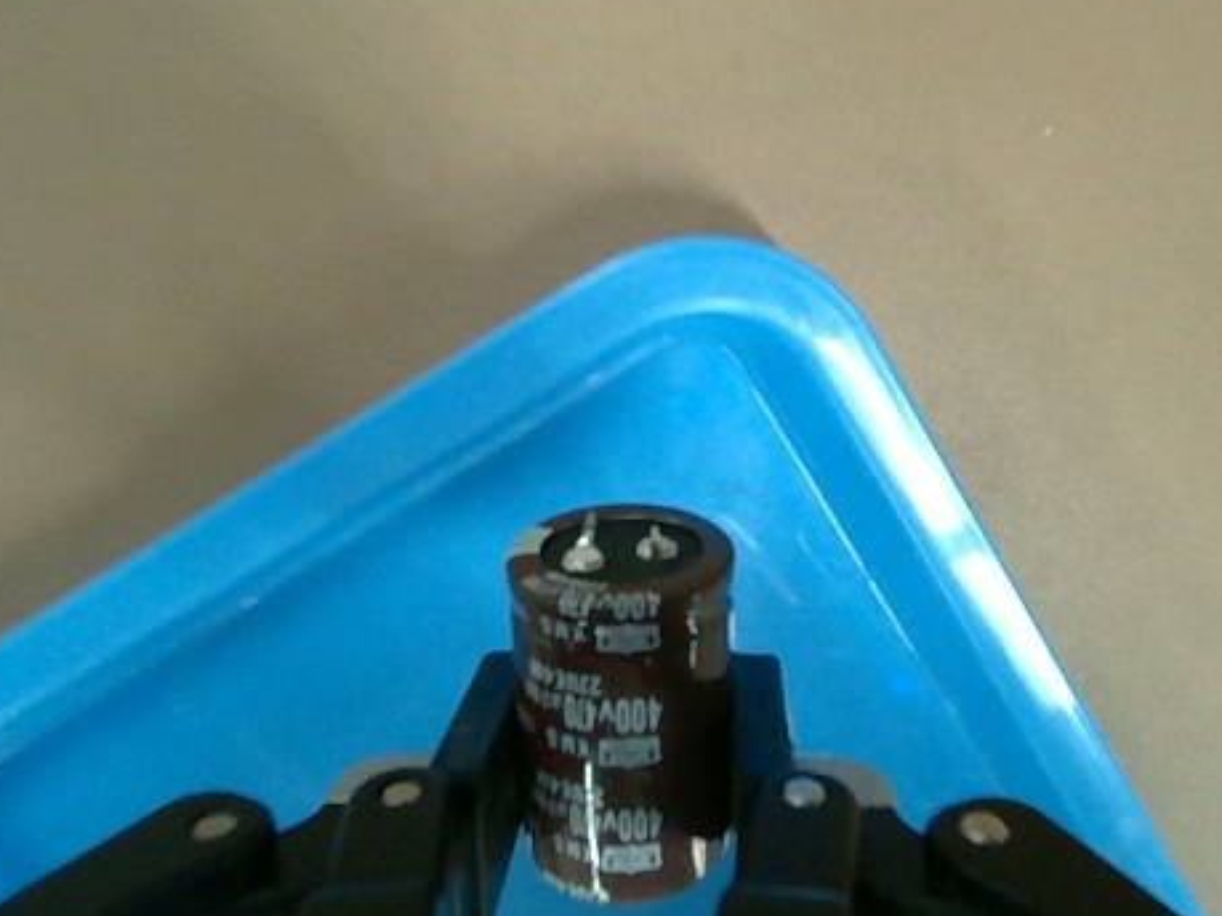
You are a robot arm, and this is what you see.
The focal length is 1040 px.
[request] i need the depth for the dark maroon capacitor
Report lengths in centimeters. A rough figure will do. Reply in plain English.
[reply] The distance from the camera to the dark maroon capacitor is 12 centimeters.
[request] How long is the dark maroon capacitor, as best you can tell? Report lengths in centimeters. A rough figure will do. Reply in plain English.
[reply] End to end, the dark maroon capacitor spans about 5 centimeters.
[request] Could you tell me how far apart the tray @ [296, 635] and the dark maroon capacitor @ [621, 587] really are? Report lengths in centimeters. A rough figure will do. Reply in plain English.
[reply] Straight-line distance, the tray @ [296, 635] to the dark maroon capacitor @ [621, 587]: 13 centimeters.
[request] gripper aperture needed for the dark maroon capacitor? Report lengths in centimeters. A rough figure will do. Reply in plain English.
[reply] The real-world width of the dark maroon capacitor is close to 3 centimeters.
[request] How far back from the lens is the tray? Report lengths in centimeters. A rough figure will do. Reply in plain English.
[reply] From the lens, the tray is about 22 centimeters away.
